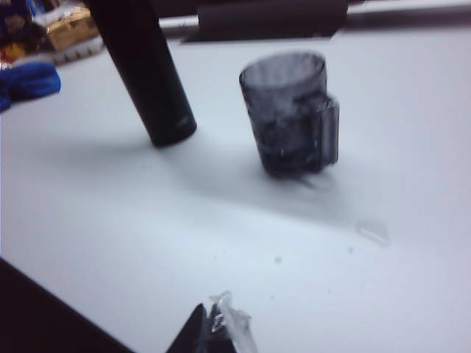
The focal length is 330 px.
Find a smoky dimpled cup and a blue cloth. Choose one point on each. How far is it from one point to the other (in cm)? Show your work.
Smoky dimpled cup: pixel (293, 113), depth ≈ 28.2 cm
Blue cloth: pixel (33, 80), depth ≈ 74.6 cm
Offset across the image ≈ 52.8 cm
Depth offset = 74.6 − 28.2 = 46.4 cm
Straight-line distance = √(offset across the image² + depth offset²) = √(52.8² + 46.4²) = 70.3 cm
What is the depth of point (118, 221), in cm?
33.4
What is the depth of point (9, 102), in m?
0.711
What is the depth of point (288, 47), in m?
0.606
